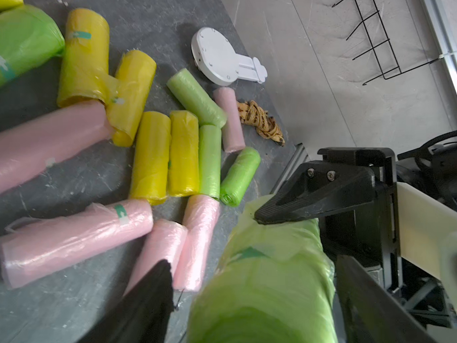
Answer: to be horizontally centred in the photo, the pink roll seen at column 4, row 159 moves right.
If the robot picked up the pink roll seen at column 4, row 159, it would carry it to the yellow roll seen at column 183, row 154 by moving it to the right in the frame.
To reach the green roll seen at column 234, row 184, the pink roll seen at column 4, row 159 would have to move horizontally in the image, toward the right.
the depth move for the pink roll seen at column 4, row 159 to reach the yellow roll seen at column 183, row 154, relative to the camera, is farther
the green roll seen at column 234, row 184 is the destination; in depth from the camera, the pink roll seen at column 4, row 159 goes farther
